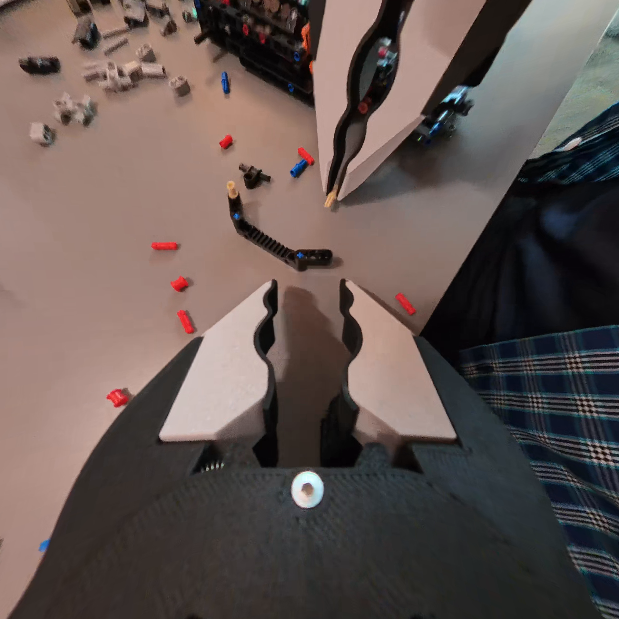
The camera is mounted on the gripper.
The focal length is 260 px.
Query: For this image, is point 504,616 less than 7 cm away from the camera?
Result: Yes
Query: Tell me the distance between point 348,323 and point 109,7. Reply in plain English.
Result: Around 36.3 cm.
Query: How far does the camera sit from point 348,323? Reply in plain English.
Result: Close to 10.3 cm.
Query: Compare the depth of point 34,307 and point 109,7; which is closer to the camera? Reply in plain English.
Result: Point 34,307 is nearer the lens.
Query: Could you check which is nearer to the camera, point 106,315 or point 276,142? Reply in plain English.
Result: Should be point 106,315.
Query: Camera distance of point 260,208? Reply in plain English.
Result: Looks like 18.3 cm.
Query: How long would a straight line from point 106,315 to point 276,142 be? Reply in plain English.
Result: Close to 16.9 cm.
